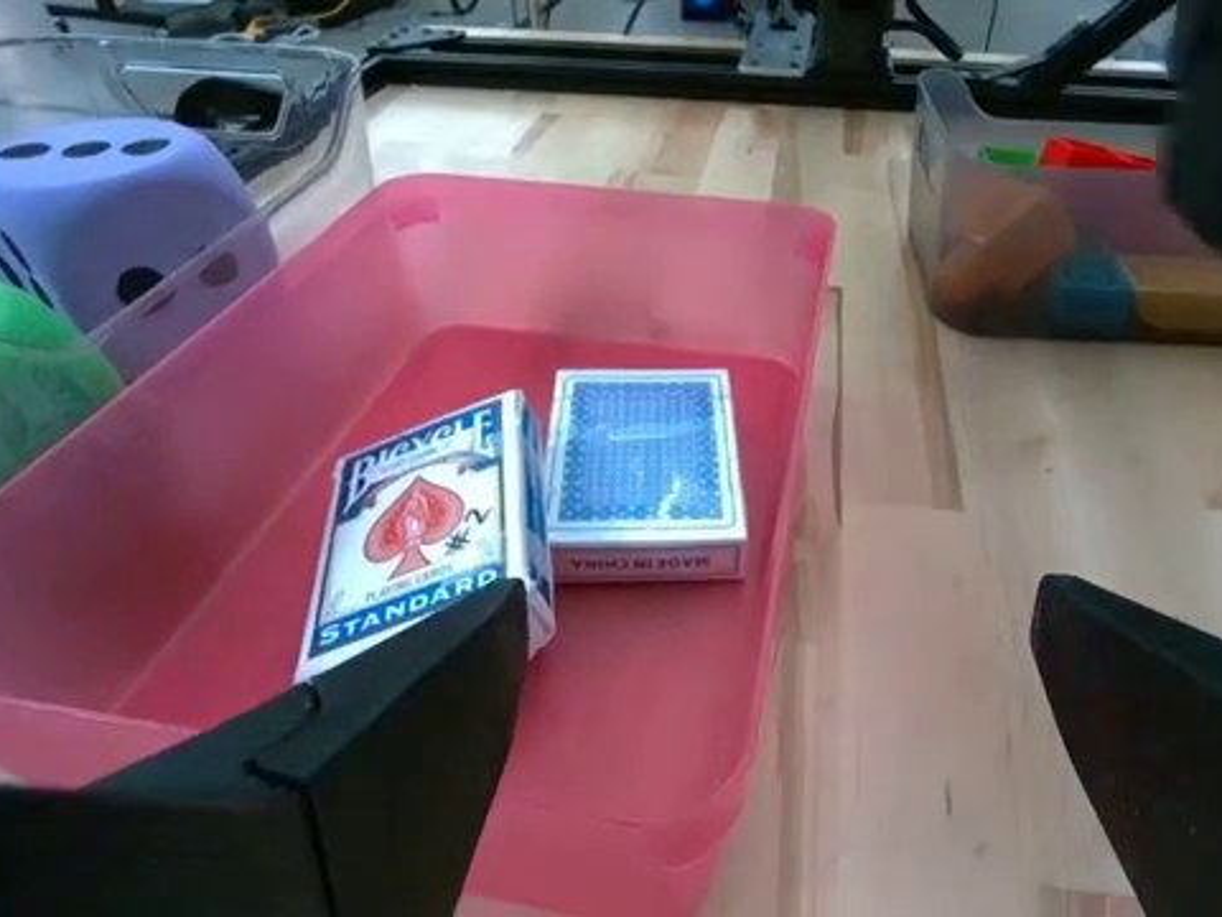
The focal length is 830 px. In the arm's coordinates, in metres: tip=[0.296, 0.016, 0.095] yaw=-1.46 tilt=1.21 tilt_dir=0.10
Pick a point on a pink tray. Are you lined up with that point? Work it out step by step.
Pink tray: pixel (100, 610)
Going straight down, the gripper lands: below the picture
Error right in the picture ~ -0.173 m
Error up in the picture ~ 0.070 m
Picture right, in the arm's axes = (cos(yaw), sin(yaw)) = (cos(-1.46), sin(-1.46)) = (0.111, -0.994)
Picture up, in the arm's axes = (-sin(yaw), cos(yaw)) = (0.994, 0.111)
Move = error right * picture right + error up * picture up = -0.173 * (0.111, -0.994) + 0.070 * (0.994, 0.111) = (0.050, 0.180) m
New position = tip + move = (0.296, 0.016) + (0.050, 0.180) = (0.346, 0.196) m
Distance to move = sqrt(0.050**2 + 0.180**2) = 0.187 m
Lined up (within 0.02 m)? 0.187 >= 0.02, so no
